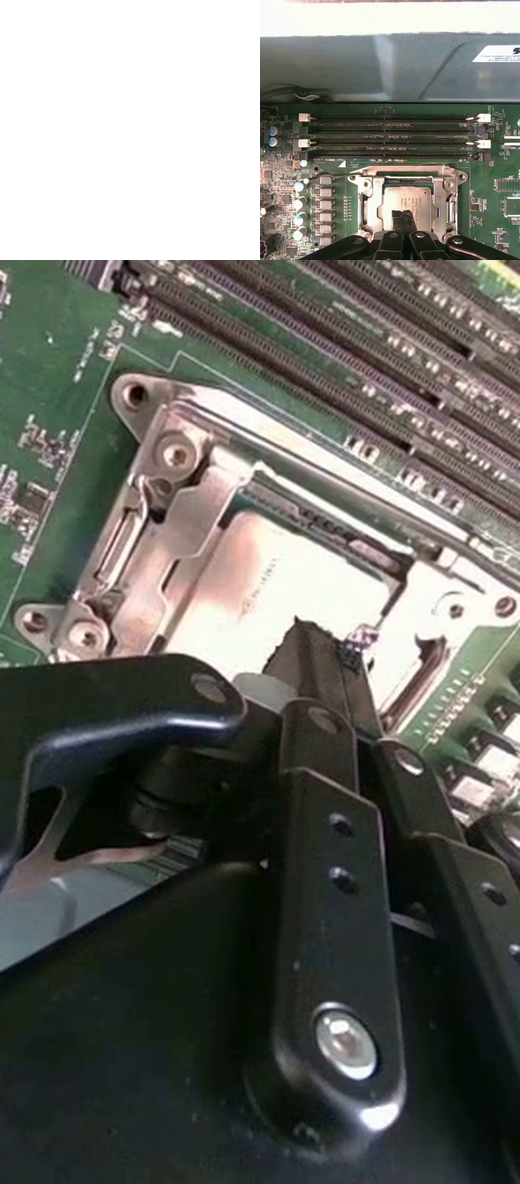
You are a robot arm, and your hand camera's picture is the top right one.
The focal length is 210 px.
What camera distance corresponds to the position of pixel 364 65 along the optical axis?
100 mm

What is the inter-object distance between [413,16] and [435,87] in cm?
10.0

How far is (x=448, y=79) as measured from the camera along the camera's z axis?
115mm

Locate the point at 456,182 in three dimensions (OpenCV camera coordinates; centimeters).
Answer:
(5.6, 4.4, 17.9)

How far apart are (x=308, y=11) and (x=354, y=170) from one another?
0.519 ft

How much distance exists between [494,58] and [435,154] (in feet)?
0.364

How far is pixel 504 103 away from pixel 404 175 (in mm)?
105

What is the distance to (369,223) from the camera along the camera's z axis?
0.177 metres

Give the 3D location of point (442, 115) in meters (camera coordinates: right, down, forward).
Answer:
(0.045, -0.012, 0.184)

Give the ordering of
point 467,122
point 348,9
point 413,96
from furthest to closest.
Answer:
point 467,122 > point 413,96 > point 348,9

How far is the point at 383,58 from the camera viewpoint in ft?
0.291

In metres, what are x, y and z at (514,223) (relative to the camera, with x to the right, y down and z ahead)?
(0.108, 0.080, 0.183)

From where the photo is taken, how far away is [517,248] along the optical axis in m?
0.182

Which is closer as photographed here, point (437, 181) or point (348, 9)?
point (348, 9)

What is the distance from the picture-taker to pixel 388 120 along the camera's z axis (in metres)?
0.184

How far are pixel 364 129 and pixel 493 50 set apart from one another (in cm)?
12.7

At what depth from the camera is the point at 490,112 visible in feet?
0.607

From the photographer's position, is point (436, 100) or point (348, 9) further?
point (436, 100)

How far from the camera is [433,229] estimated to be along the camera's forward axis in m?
0.176

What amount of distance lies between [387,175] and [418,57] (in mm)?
120

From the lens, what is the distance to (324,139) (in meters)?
0.183

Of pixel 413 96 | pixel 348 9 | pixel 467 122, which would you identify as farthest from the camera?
pixel 467 122

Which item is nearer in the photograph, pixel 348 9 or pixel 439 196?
pixel 348 9
